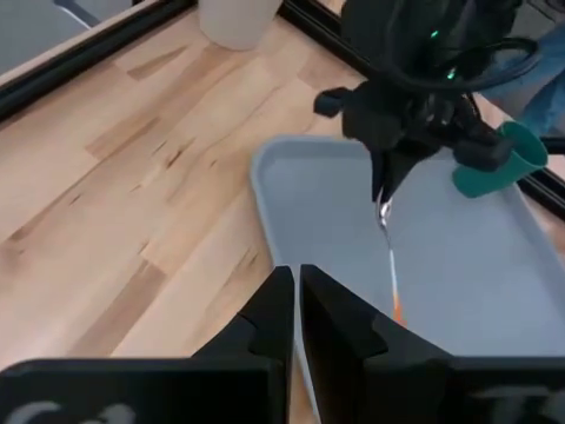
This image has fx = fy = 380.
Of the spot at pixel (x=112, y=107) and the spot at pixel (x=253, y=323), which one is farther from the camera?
The spot at pixel (x=112, y=107)

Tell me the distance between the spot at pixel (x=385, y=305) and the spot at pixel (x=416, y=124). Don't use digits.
Twenty-two centimetres

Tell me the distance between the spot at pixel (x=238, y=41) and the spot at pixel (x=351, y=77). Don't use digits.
Twenty centimetres

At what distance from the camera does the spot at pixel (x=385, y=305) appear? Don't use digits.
Forty-four centimetres

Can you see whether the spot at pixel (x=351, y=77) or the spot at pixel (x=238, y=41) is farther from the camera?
The spot at pixel (x=351, y=77)

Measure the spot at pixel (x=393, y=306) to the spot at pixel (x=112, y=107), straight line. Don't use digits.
Thirty-nine centimetres

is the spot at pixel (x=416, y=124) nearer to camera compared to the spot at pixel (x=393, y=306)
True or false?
True

